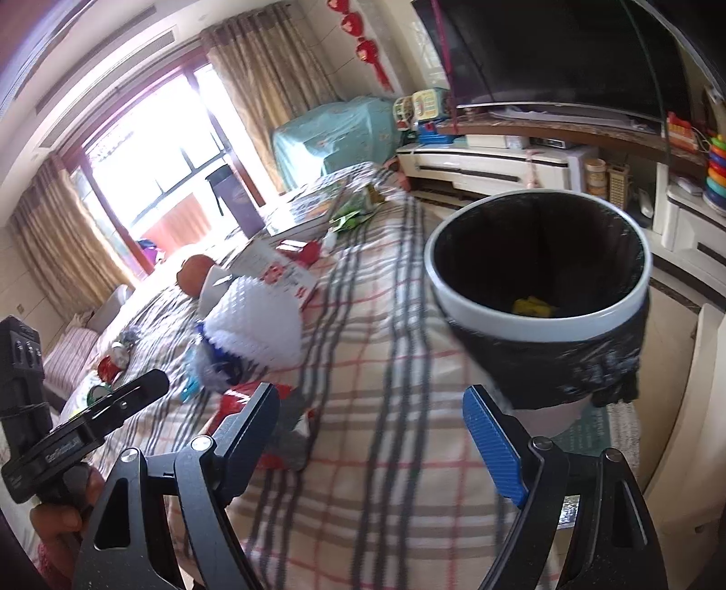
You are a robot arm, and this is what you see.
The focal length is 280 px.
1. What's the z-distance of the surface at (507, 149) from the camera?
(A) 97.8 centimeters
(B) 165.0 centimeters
A
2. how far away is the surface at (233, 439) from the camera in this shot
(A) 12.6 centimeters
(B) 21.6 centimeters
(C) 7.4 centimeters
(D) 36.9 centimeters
C
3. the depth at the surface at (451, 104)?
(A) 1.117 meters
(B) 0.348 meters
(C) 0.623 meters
A
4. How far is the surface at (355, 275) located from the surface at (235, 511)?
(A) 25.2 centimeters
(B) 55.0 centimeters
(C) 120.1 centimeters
A
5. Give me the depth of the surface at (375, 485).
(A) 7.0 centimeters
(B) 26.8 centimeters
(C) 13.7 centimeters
C
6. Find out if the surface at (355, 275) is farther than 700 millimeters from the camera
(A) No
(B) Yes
A
